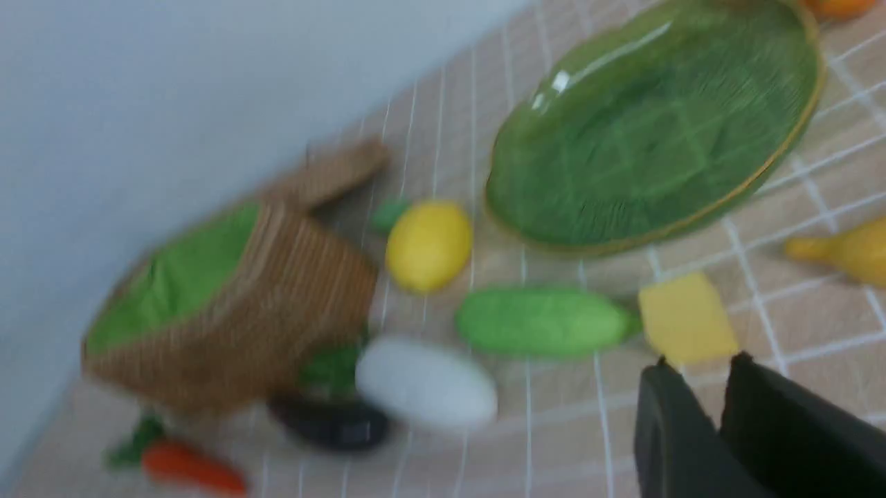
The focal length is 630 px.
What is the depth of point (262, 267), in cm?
46.6
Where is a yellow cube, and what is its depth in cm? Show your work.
Position in the image: (684, 318)
Edge pixels: (673, 279), (699, 362)
Span in the image = √((699 - 673)² + (362 - 279)²) = 87 px
True span ≈ 4.6 cm
Distance from the camera = focal length · true span / span in the image = 630 · 4.6 / 87 = 33.3 cm
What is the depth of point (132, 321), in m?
0.551
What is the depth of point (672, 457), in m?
0.083
